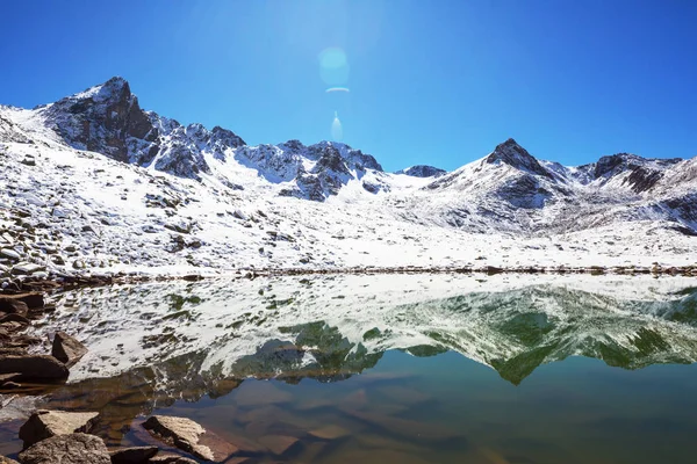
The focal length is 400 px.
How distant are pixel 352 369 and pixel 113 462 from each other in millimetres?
5641

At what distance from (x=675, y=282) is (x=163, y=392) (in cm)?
4023

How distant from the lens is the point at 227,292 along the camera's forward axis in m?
26.0

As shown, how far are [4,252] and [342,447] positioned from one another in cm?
3082

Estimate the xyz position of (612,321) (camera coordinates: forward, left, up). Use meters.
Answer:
(15.75, -10.49, -3.57)

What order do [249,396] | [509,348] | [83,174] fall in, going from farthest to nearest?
[83,174], [509,348], [249,396]

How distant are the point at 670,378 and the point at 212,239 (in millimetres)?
41235

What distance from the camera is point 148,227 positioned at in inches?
1582

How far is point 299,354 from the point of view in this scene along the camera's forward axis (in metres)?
11.5

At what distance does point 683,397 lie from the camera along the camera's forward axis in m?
7.59

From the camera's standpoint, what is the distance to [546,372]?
367 inches

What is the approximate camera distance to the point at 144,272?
33.1 metres

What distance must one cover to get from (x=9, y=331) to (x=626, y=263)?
5873 centimetres

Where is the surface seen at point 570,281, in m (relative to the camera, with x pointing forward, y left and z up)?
(34.72, -19.46, -4.32)

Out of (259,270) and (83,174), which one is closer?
(259,270)

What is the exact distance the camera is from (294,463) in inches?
218

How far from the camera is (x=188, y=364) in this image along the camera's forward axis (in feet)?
34.0

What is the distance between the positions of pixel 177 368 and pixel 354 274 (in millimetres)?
31692

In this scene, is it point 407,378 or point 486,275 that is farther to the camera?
point 486,275

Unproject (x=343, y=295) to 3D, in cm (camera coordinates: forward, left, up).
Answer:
(2508, 33, -400)

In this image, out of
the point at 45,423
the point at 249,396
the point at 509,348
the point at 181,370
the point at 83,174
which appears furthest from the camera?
the point at 83,174

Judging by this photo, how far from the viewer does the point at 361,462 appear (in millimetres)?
5586
